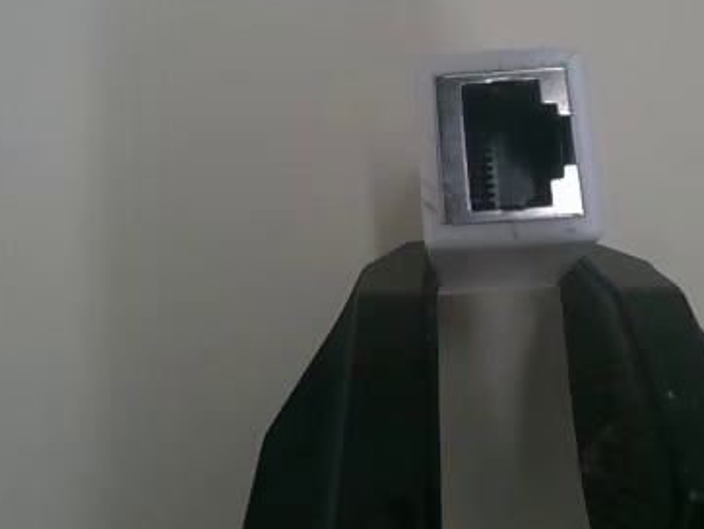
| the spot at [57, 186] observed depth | 120 millimeters. |
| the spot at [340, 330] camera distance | 80 millimeters. |
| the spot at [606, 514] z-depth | 78 millimeters. |
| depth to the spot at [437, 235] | 81 millimeters. |
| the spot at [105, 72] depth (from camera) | 122 millimeters. |
